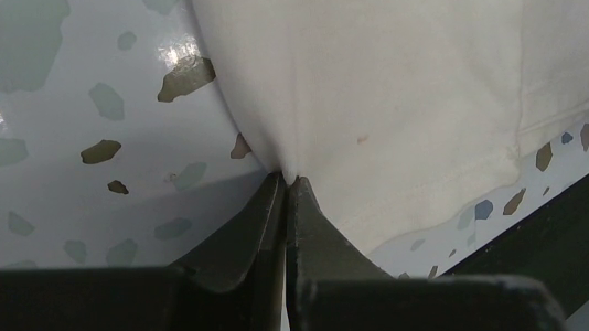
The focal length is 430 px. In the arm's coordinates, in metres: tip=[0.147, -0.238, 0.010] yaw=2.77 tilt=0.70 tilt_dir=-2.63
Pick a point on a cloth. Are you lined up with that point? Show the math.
Cloth: at (413, 9)
Going straight down, the gripper lands at: (285, 181)
Gap right in the picture ~ 0.051 m
Gap up in the picture ~ 0.057 m
Picture right, in the arm's axes = (cos(yaw), sin(yaw)) = (cos(2.77), sin(2.77)) = (-0.932, 0.363)
Picture up, in the arm's axes = (-sin(yaw), cos(yaw)) = (-0.363, -0.932)
Move = gap right * picture right + gap up * picture up = 0.051 * (-0.932, 0.363) + 0.057 * (-0.363, -0.932) = (-0.068, -0.035) m
New position = tip + move = (0.147, -0.238) + (-0.068, -0.035) = (0.079, -0.273) m
Length of the move = sqrt((-0.068)**2 + (-0.035)**2) = 0.076 m
Lined up (within 0.02 m)? 0.076 >= 0.02, so no
